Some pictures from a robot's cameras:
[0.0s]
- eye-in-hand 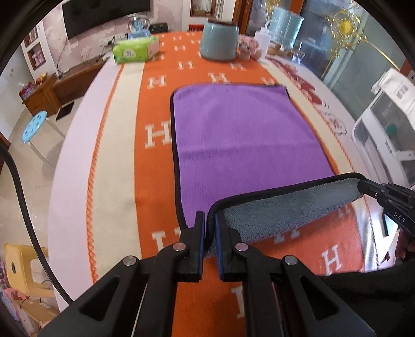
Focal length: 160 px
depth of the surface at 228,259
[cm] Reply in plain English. Its depth is about 6.9cm.
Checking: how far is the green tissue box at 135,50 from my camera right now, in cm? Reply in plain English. It's 33.9cm away.
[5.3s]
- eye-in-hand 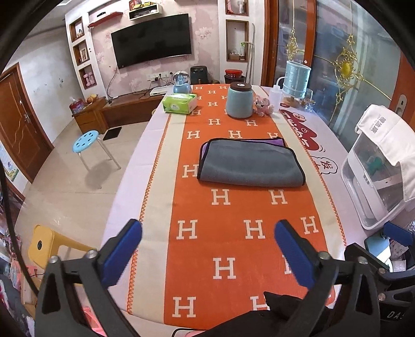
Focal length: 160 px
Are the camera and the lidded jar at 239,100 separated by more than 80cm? No
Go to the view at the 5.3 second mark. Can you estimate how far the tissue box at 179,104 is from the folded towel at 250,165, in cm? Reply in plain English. I get 42.5cm.
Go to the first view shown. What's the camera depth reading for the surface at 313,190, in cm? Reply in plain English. Maybe 15.0cm.
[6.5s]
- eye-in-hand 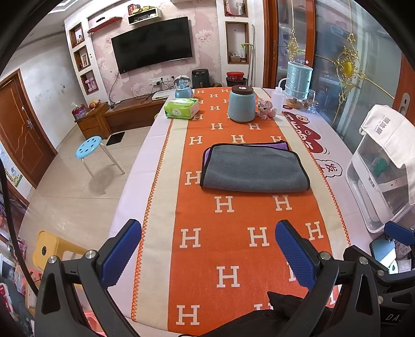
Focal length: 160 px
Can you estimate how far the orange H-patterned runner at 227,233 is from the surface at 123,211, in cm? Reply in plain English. I'd say 28.5cm.
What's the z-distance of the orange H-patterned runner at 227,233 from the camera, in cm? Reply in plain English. Maybe 33.5cm.
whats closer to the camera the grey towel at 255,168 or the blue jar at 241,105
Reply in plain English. Pretty sure it's the grey towel.
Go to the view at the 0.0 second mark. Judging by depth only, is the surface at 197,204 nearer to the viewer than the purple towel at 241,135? Yes
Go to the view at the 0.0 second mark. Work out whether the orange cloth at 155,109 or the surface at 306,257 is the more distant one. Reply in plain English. the orange cloth at 155,109
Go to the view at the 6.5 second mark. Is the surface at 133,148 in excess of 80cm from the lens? Yes
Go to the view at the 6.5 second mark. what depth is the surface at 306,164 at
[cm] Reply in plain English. Roughly 44.9cm from the viewpoint.
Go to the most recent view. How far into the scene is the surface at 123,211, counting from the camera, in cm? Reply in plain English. Its depth is about 38.9cm.
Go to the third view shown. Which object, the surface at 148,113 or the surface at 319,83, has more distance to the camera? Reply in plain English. The surface at 148,113 is farther.
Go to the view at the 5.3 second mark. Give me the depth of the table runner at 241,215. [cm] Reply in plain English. 35.8cm or so.
